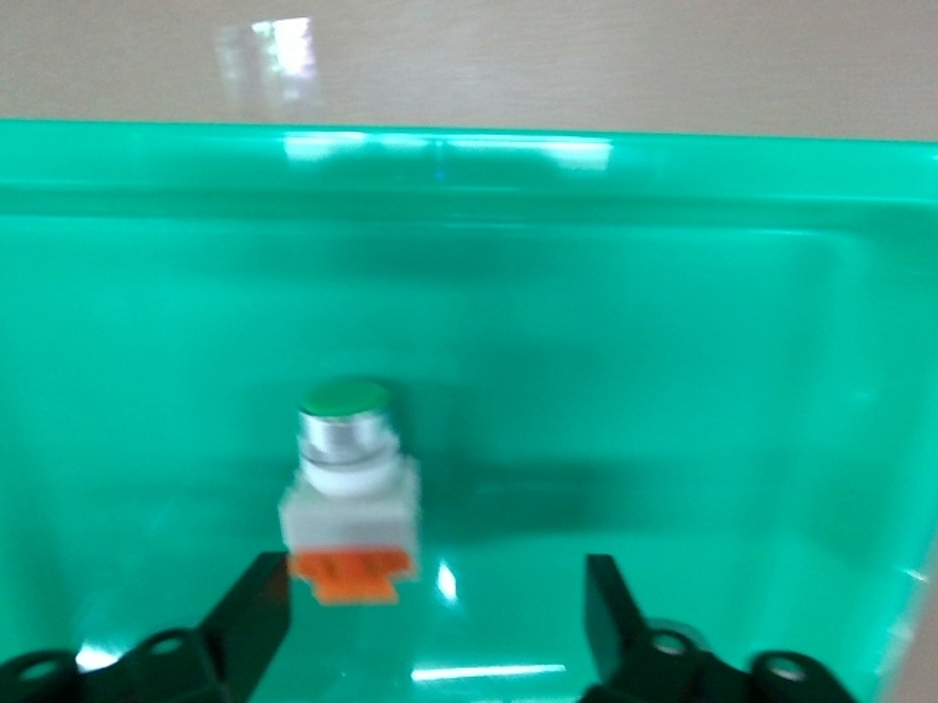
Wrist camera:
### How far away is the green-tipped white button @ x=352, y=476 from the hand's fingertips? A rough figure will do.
38 millimetres.

